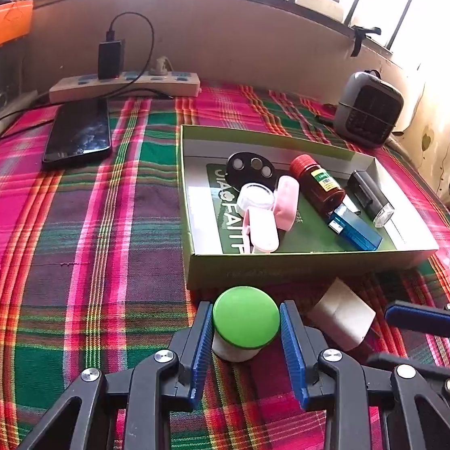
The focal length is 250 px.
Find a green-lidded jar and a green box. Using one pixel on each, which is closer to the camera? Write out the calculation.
Green-lidded jar: pixel (246, 319), depth: about 10.3 cm
Green box: pixel (286, 265), depth: about 14.3 cm
Depths: 10.3 < 14.3
Closer: green-lidded jar
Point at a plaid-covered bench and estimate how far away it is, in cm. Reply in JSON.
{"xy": [44, 253], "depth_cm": 13.2}
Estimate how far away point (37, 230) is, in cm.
13.9
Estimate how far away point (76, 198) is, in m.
0.167
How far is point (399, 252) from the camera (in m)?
0.173
